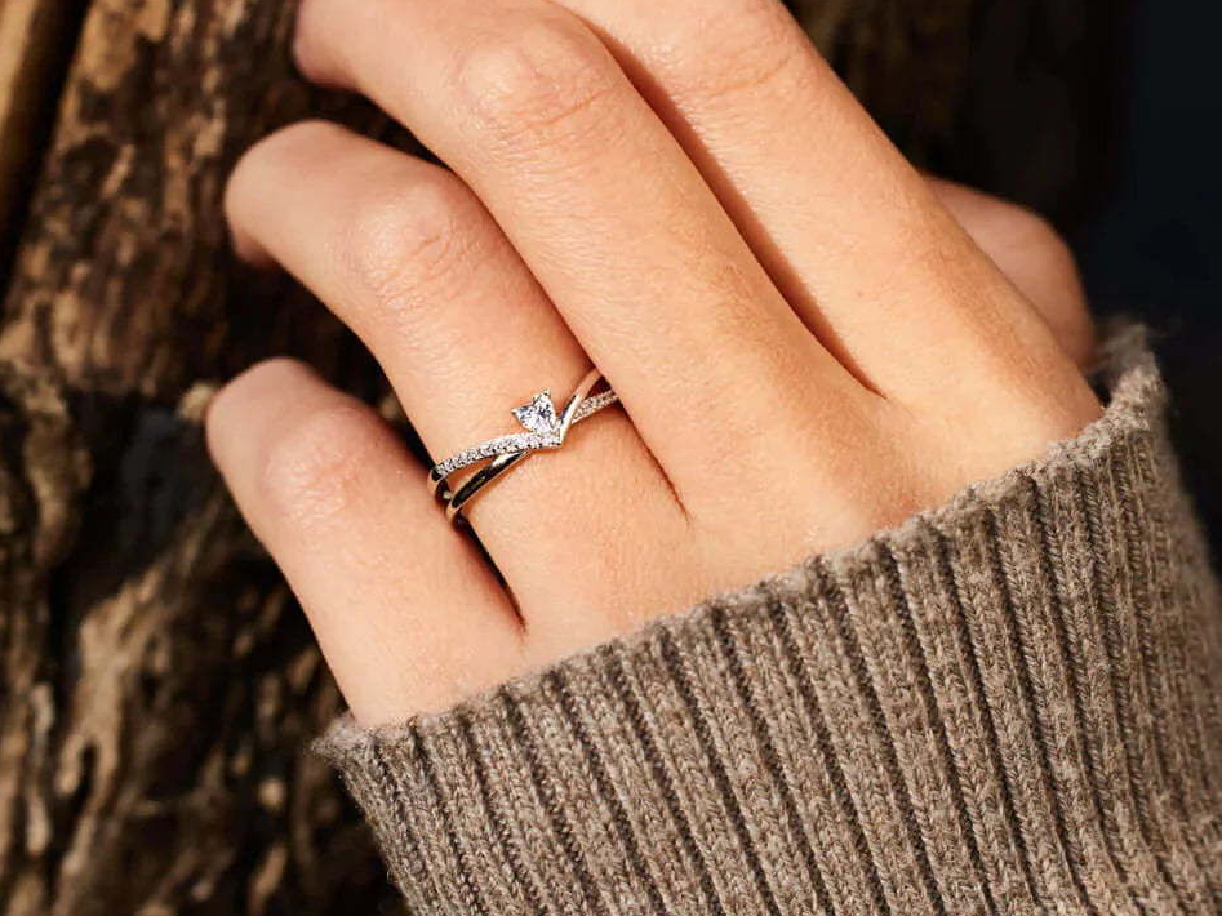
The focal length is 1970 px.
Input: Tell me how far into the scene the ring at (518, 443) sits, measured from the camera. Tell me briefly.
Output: From the lens, the ring at (518, 443) is about 183 millimetres away.
